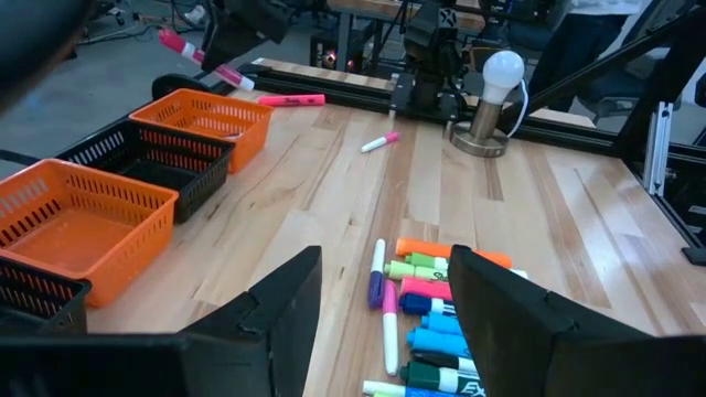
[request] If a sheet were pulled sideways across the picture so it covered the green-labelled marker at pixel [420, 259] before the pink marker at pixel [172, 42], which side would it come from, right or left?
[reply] right
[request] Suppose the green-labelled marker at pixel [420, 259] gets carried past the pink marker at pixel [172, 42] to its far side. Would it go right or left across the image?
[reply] left
